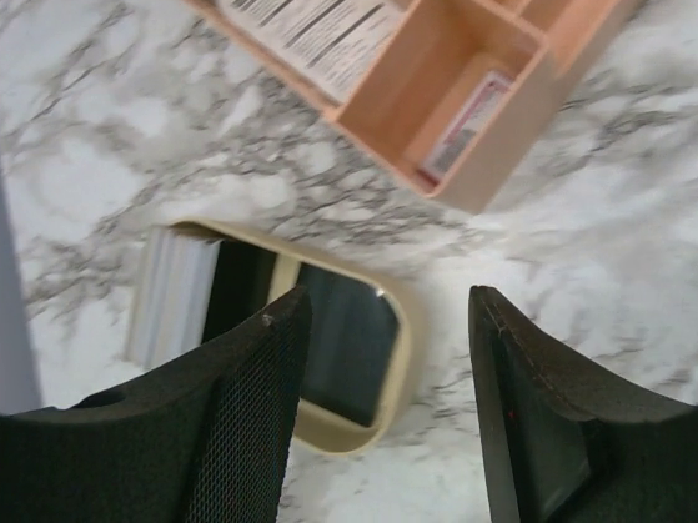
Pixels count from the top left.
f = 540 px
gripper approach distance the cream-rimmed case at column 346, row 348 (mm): 77
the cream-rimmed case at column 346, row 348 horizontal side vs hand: left
